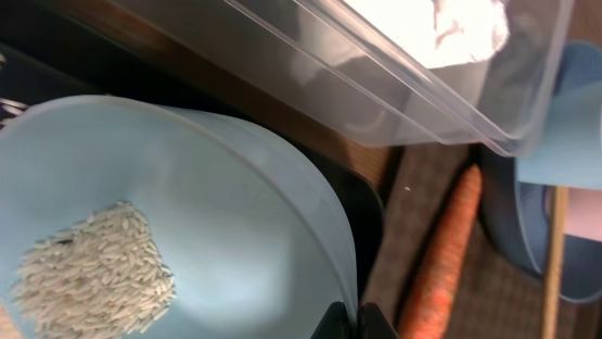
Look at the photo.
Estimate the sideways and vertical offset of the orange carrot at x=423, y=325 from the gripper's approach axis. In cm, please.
Right: 4.5 centimeters, down: 9.2 centimeters

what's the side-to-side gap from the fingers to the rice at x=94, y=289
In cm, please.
Left: 9.5 centimeters

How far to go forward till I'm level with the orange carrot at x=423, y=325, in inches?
3.4 inches

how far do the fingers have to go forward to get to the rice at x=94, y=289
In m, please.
0.031 meters

